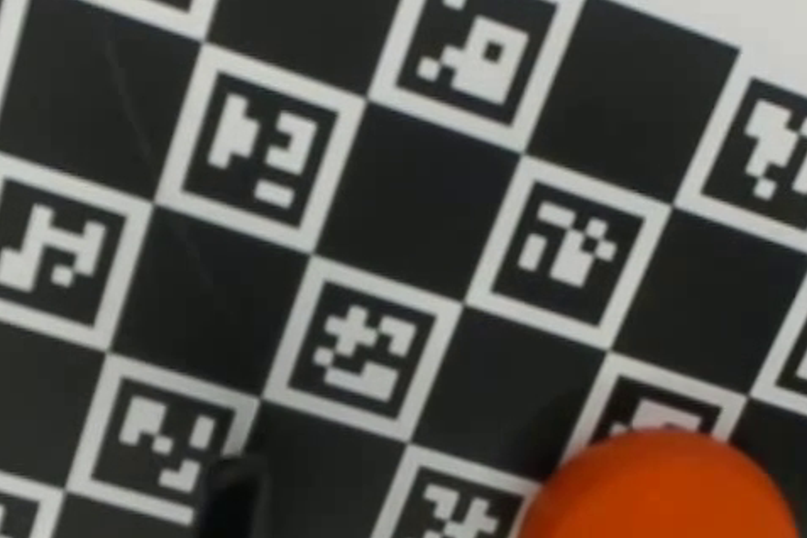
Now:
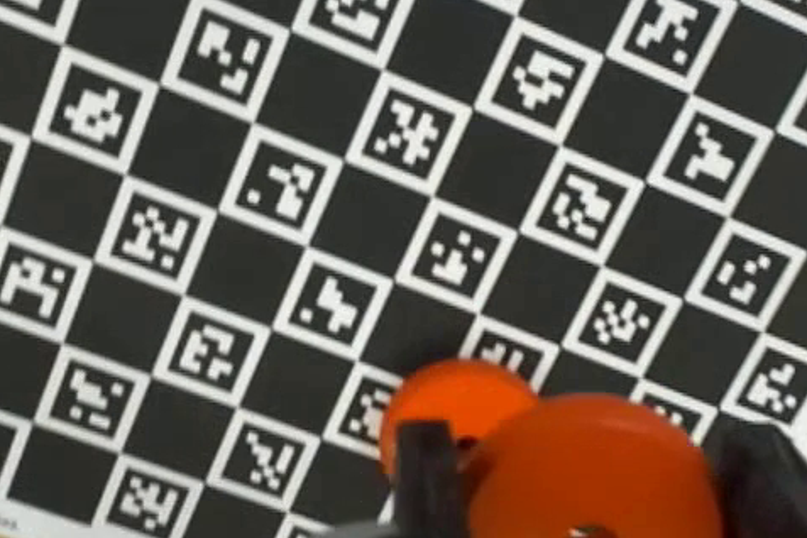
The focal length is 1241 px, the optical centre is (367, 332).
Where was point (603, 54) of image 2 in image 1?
[746, 395]
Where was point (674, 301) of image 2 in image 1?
out of view
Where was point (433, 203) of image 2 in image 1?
out of view
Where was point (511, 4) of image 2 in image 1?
[601, 335]
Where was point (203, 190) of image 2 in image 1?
out of view
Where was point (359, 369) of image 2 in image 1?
out of view
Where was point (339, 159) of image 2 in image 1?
out of view
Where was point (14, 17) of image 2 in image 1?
out of view
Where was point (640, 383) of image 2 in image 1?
out of view
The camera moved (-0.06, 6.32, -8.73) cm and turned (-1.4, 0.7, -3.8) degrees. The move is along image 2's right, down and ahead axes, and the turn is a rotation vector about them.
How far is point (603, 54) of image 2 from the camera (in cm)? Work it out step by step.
Match in image 1: (746, 395)
Lens distortion: small
Without the rotation = (746, 395) rotated by (1.4, -0.7, 3.8) degrees = (725, 389)
Parallax in y = 389 - 54 = 335 px
Pixels from centre = 389 - 332 = 57 px
Depth = (focal length * move down - pixels from centre * move ahead) / parallax = (1241 * 6.32 - 57 * (-8.73)) / 335 = (7843.12 - (-497.61)) / 335 = 8340.73 / 335 = 24.9 cm
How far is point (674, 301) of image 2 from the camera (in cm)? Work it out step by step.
Match in image 1: out of view, so can't triangulate
Depth ≈ 26.9 cm
